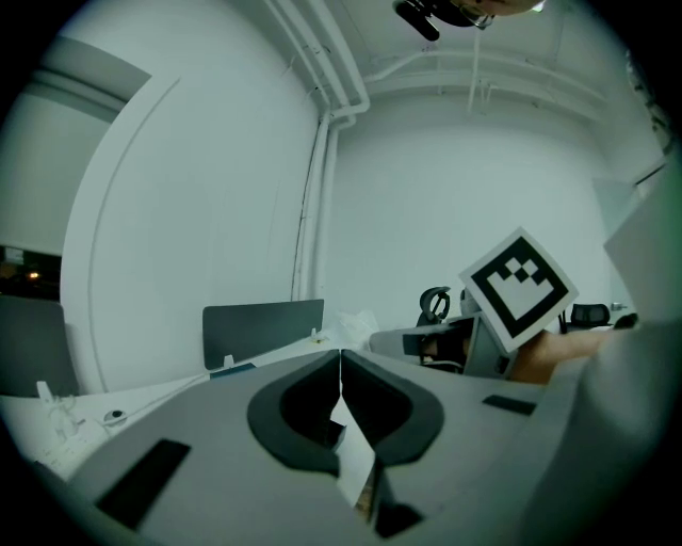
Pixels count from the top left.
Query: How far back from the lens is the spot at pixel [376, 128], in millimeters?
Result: Roughly 1355mm.
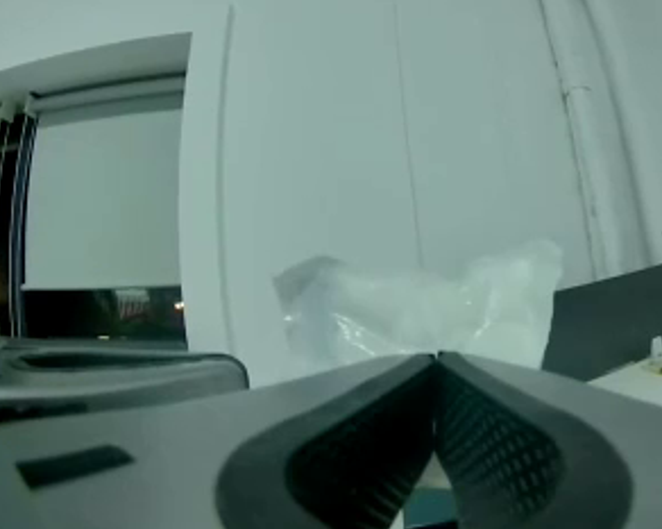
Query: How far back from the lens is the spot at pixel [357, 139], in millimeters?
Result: Roughly 831mm.
